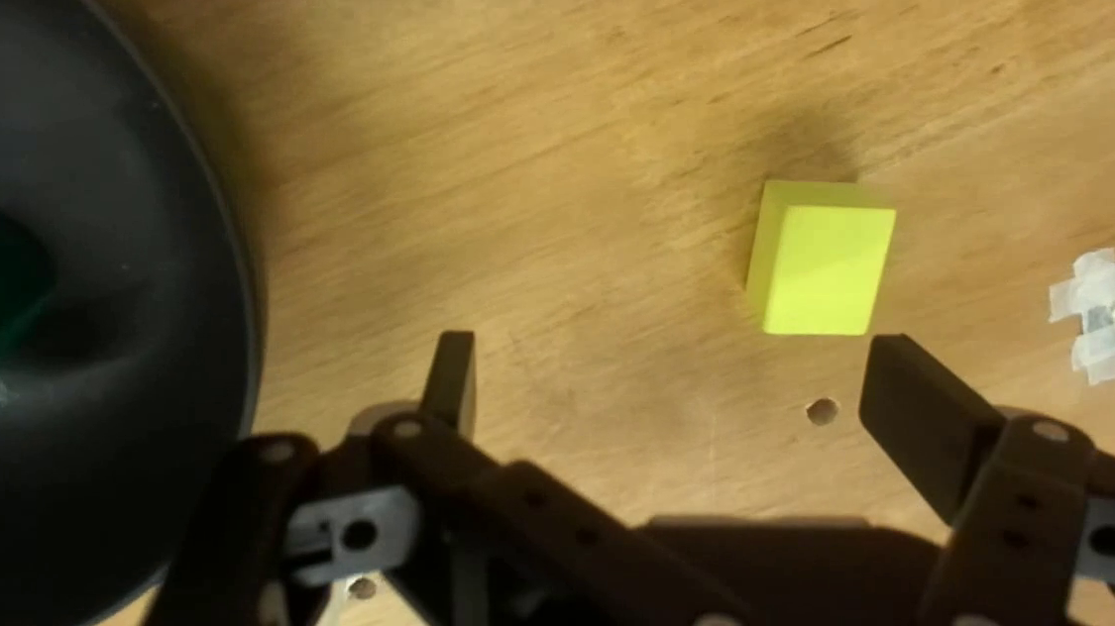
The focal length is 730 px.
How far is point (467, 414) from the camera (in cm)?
13.6
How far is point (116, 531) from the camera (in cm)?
17.0
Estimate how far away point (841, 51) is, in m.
0.192
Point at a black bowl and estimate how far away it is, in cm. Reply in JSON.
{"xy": [55, 464], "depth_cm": 19.6}
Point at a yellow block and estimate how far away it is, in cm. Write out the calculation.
Location: (826, 223)
Edges: (805, 333), (833, 183)
Size in the image = sqrt((833 - 805)**2 + (333 - 183)**2) = 153 px
Physical size ~ 4.1 cm
Depth = focal length * physical size / size in the image = 730 * 4.1 / 153 = 19.6 cm
